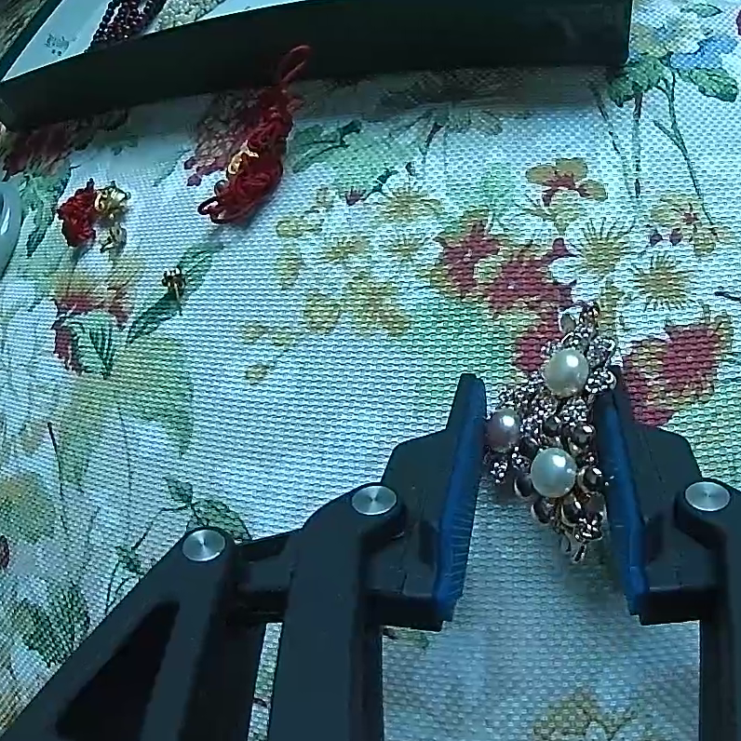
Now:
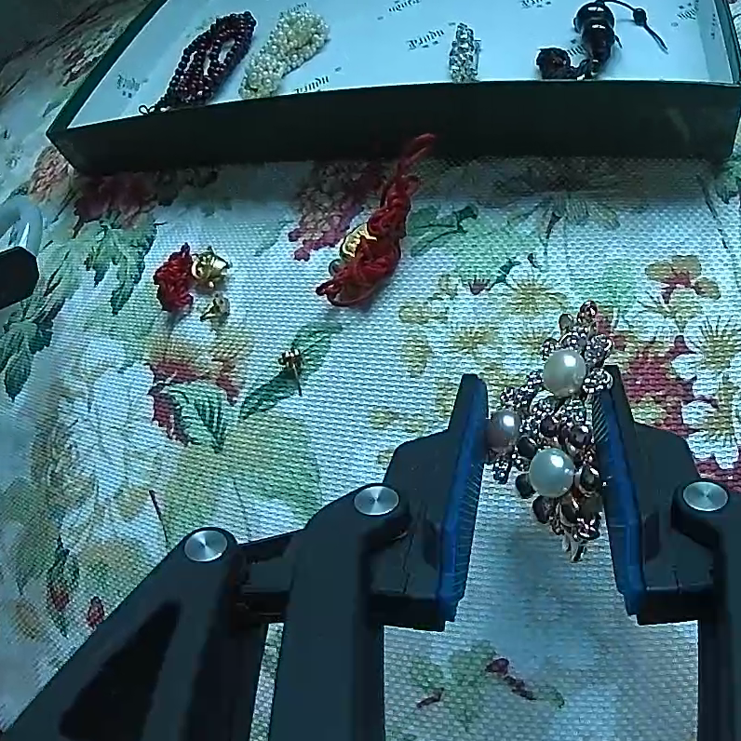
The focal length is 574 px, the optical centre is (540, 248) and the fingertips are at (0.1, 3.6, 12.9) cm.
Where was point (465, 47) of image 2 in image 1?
out of view
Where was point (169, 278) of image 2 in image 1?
[73, 212]
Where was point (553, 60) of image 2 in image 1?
out of view
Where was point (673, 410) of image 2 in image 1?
[548, 316]
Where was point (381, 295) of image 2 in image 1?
[261, 212]
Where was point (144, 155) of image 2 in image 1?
[66, 104]
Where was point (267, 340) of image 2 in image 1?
[156, 264]
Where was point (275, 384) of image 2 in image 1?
[159, 307]
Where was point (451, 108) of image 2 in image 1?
[334, 22]
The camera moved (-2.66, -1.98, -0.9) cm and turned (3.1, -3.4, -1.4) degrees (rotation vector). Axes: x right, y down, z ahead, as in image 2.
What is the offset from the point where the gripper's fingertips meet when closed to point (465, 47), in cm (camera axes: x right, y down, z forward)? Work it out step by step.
Same point in image 1: out of view, so can't triangulate
Estimated depth ≈ 23.5 cm
Right of the camera ≈ -3.2 cm
Down from the camera ≈ -8.7 cm
From the fingertips = (right, down, depth) - fingertips = (-3.2, -8.7, 23.5) - (0.1, 3.6, 12.9) = (-3.3, -12.3, 10.6) cm
Between the fingers? no
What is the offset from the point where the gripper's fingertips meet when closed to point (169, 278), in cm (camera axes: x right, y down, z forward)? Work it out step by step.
Same point in image 1: (73, 212)
Lens distortion: too large to triangulate
Estimated depth ≈ 17.9 cm
Right of the camera ≈ -13.7 cm
Down from the camera ≈ 1.1 cm
From the fingertips = (right, down, depth) - fingertips = (-13.7, 1.1, 17.9) - (0.1, 3.6, 12.9) = (-13.8, -2.5, 5.0) cm
Between the fingers? no
